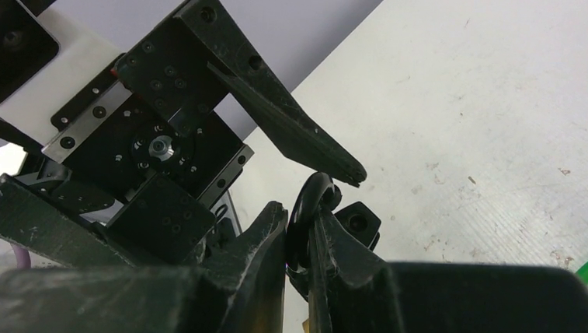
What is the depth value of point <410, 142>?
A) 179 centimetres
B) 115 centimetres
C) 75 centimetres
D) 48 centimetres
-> D
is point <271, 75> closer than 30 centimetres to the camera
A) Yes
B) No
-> A
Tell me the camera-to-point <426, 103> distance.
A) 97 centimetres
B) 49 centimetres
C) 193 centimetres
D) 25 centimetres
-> B
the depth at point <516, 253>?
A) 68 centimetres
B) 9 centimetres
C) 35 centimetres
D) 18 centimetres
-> C
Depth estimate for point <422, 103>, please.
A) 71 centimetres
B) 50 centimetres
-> B
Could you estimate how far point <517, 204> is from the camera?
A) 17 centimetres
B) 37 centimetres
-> B
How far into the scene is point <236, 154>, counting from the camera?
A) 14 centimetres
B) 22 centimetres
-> B
